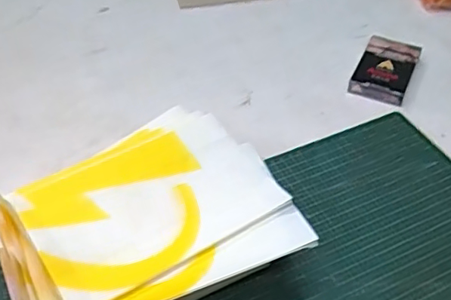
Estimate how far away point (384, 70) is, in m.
0.617
